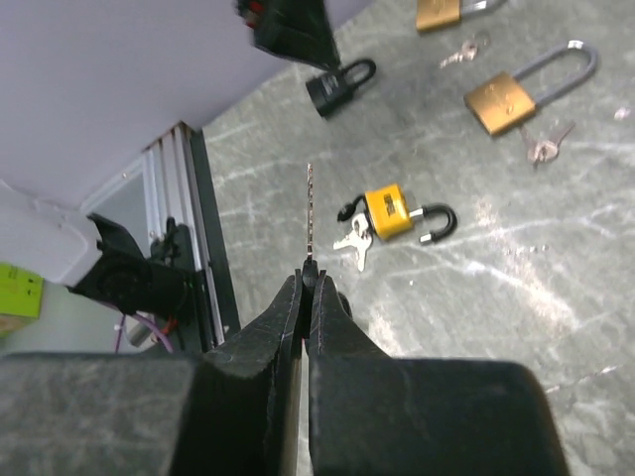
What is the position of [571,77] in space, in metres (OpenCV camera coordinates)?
(0.232, -0.149, 0.363)

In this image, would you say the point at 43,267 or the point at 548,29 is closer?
the point at 43,267

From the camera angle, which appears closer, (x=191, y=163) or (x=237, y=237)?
(x=237, y=237)

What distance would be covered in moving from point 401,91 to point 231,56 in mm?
274

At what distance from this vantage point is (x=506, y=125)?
0.369 metres

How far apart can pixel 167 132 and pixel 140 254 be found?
0.304 metres

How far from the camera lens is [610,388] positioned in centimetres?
27.8

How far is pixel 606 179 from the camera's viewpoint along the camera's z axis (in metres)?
0.323

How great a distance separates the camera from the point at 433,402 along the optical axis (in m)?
0.031

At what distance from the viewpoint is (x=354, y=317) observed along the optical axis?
15.42 inches

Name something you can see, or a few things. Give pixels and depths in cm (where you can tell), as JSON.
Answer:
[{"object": "black padlock", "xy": [337, 83], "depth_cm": 47.5}, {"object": "thin key blade", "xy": [310, 212]}]

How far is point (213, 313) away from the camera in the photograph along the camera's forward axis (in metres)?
0.489

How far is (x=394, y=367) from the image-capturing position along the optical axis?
0.107 ft

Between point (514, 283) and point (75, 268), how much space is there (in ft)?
1.338

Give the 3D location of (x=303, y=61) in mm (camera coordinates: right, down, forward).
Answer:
(-19, -151, 338)

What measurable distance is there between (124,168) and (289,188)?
373 millimetres

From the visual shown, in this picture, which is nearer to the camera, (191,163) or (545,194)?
(545,194)

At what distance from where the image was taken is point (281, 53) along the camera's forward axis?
1.057 feet
